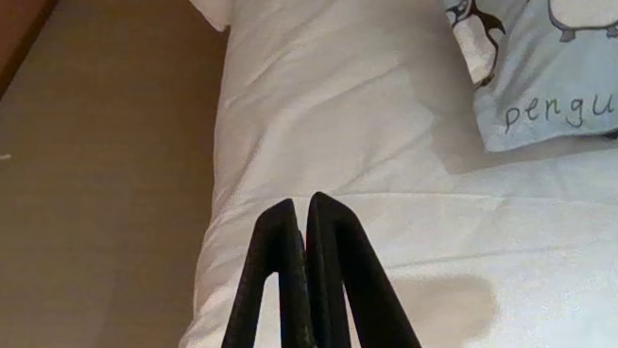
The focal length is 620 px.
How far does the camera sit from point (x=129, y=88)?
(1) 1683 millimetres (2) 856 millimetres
1
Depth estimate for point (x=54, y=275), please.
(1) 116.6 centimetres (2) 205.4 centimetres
1
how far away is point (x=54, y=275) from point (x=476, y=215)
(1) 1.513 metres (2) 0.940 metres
2
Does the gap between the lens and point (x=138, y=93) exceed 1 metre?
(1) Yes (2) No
1
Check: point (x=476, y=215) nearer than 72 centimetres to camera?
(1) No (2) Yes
2
